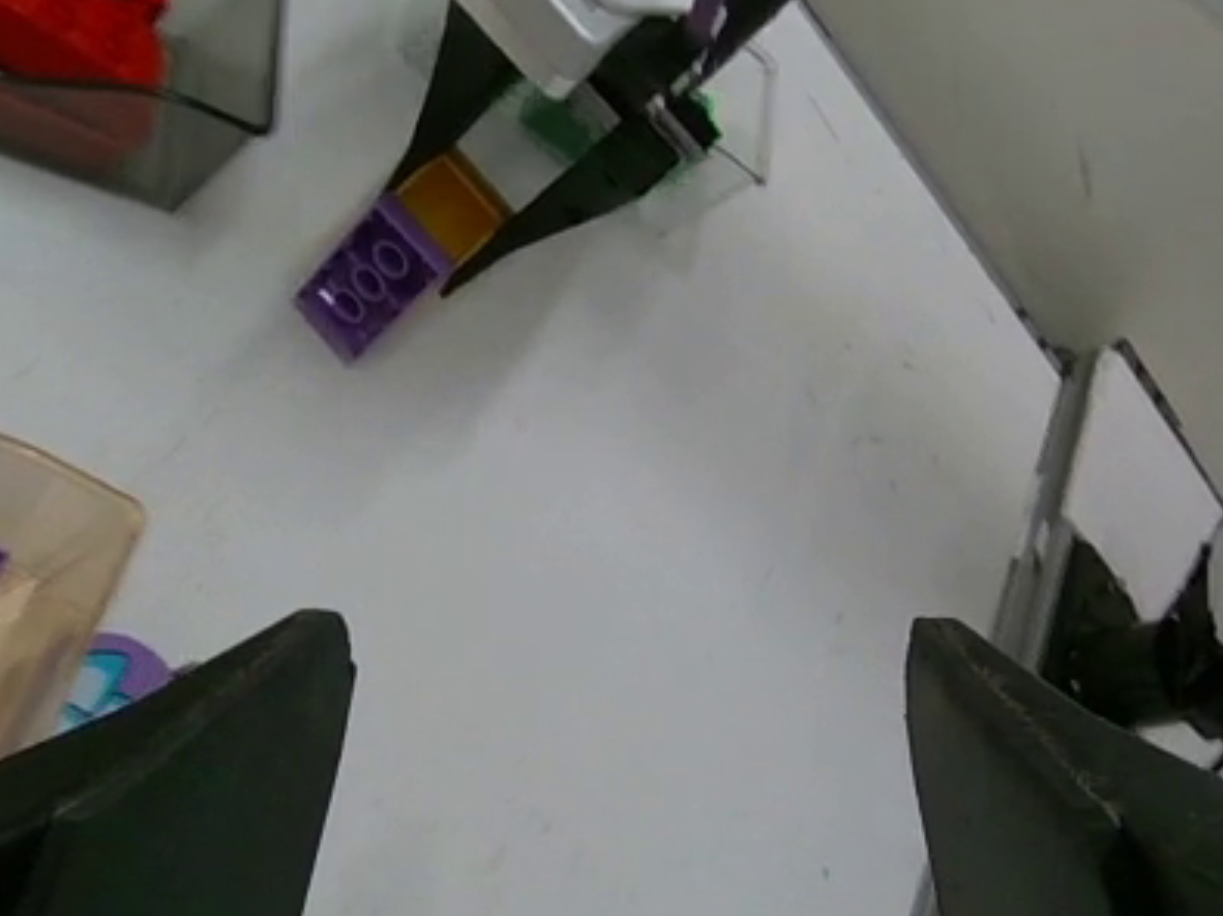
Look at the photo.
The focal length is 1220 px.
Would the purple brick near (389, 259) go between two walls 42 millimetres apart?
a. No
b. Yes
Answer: b
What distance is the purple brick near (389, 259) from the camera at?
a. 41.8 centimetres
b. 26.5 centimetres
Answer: a
